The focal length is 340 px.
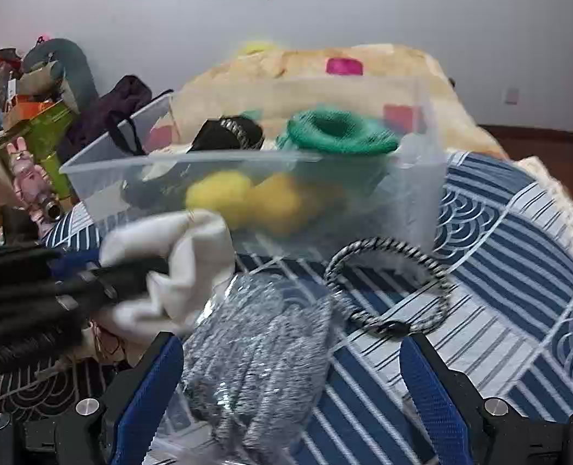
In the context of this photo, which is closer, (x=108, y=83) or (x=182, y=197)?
(x=182, y=197)

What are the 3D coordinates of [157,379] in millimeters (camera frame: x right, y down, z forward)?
(-38, 42, 87)

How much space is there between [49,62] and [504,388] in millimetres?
1995

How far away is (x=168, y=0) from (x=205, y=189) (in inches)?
62.26

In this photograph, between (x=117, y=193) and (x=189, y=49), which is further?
(x=189, y=49)

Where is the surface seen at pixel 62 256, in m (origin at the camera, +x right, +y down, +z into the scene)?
(-0.121, 0.011, 0.153)

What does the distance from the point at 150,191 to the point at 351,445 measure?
0.574ft

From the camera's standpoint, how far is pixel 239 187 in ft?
0.566

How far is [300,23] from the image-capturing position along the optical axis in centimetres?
130.1

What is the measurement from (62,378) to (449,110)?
0.683 meters

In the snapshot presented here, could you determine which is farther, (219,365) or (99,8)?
(99,8)

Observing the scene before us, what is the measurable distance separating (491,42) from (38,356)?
181.8 centimetres

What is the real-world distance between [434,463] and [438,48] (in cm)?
165.8

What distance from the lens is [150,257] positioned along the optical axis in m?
0.160

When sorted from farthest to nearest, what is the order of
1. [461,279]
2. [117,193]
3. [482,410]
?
[117,193] → [461,279] → [482,410]

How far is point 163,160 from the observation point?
173mm

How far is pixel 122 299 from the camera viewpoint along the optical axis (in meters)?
0.141

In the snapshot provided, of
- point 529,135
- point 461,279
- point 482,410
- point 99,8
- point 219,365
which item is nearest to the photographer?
point 482,410

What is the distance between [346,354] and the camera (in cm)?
15.0

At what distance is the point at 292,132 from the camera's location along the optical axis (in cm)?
15.5

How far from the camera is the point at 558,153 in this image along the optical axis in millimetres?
1354

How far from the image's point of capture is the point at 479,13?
3.693 ft

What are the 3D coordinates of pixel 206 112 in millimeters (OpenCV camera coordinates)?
(-83, -125, 329)
